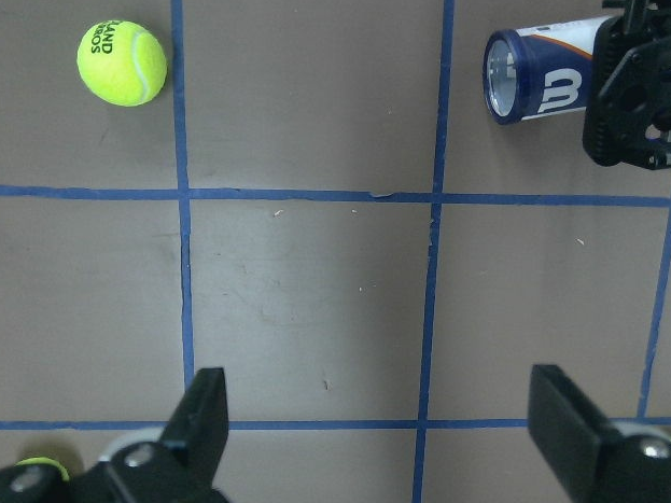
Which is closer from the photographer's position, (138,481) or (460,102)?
(138,481)

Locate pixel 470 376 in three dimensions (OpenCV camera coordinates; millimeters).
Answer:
(140, 130, 521)

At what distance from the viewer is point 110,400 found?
1.665 ft

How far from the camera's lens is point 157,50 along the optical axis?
0.41m

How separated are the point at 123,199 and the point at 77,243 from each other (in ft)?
0.20

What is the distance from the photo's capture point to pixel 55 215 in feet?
1.54

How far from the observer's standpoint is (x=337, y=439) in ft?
1.74

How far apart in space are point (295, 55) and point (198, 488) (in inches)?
16.73

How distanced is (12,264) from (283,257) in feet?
0.83

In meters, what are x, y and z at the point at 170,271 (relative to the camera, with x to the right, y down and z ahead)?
(-0.158, 0.020, 0.484)

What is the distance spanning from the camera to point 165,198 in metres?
0.47

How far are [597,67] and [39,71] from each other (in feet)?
1.46

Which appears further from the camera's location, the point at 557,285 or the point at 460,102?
the point at 557,285

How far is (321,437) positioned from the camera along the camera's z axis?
527 mm

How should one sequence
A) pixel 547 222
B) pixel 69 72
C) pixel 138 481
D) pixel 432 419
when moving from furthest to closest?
1. pixel 432 419
2. pixel 547 222
3. pixel 69 72
4. pixel 138 481

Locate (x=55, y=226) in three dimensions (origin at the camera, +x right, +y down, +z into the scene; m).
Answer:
(-0.260, -0.023, 0.470)

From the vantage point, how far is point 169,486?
8.7 cm

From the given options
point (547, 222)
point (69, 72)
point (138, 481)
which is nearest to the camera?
point (138, 481)

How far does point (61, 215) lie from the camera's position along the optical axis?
0.47 metres

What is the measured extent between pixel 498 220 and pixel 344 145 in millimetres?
166

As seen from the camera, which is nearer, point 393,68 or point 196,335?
point 393,68

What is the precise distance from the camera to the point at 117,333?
1.621ft

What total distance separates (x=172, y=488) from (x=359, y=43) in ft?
1.42
